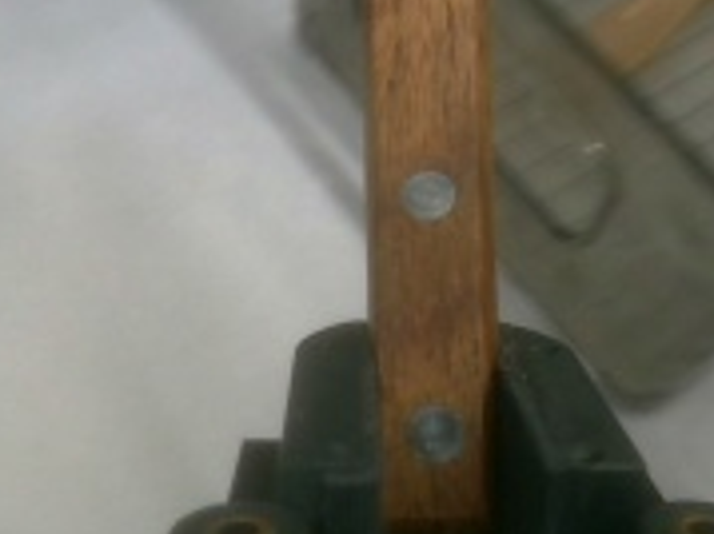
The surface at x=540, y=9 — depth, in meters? 0.164 meters.
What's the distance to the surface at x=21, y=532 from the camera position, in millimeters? 181 millimeters.
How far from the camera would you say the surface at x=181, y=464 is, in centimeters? 19.2 centimeters.
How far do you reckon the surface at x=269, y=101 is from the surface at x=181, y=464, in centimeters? 10.7 centimeters.
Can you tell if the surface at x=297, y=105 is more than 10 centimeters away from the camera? Yes.
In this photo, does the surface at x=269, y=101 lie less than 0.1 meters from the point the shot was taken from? No.
